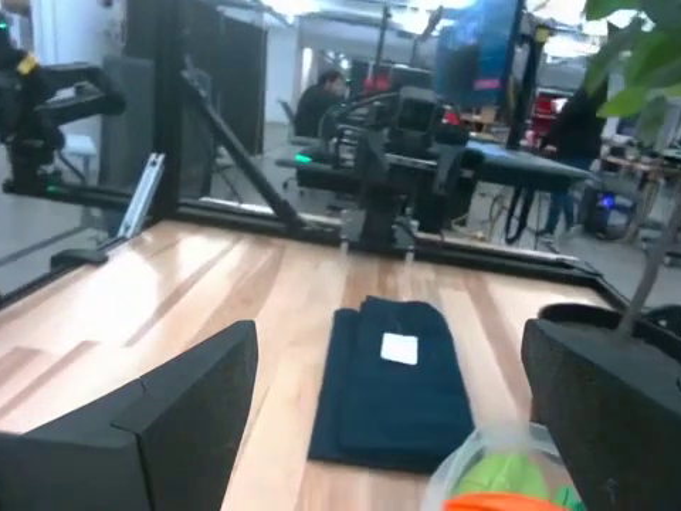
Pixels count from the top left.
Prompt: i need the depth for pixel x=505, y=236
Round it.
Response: 1.6 meters or so.

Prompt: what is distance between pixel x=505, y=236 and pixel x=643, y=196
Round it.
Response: Estimated: 3.8 meters.

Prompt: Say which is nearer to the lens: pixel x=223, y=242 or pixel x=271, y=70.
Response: I'd say pixel x=223, y=242.

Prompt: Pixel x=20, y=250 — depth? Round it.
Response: Maybe 2.5 meters.

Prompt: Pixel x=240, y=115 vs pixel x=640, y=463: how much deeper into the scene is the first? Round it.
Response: By about 3.9 meters.

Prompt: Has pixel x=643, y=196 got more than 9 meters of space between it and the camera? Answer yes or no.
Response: no

